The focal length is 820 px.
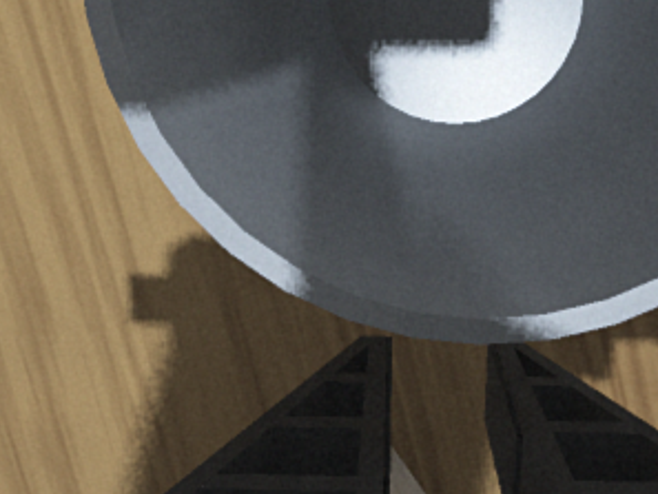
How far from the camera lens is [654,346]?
19.4 cm

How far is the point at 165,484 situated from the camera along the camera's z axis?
21.7 cm

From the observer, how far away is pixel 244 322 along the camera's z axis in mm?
204

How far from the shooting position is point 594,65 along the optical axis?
157 mm

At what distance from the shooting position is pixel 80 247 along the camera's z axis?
0.671 feet

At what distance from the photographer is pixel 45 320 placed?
21.0 centimetres

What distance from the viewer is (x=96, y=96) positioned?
19.5 centimetres

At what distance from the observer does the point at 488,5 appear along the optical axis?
0.576 ft

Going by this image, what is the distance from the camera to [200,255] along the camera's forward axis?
202mm
